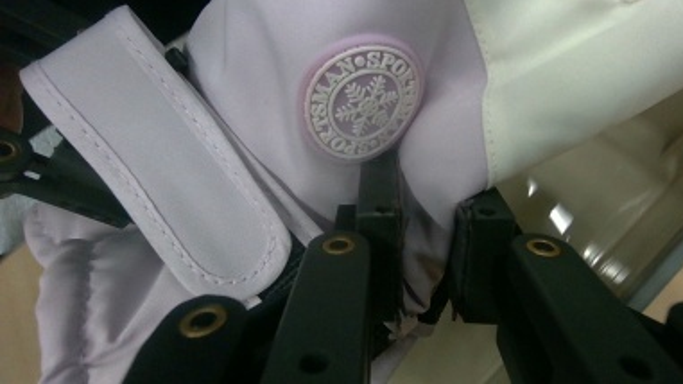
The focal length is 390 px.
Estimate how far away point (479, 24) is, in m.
0.075
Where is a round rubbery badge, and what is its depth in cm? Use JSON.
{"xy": [363, 103], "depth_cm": 7.8}
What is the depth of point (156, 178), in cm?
7.5
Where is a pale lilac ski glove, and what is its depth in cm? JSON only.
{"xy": [268, 115], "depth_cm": 7.8}
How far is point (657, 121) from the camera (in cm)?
21.2
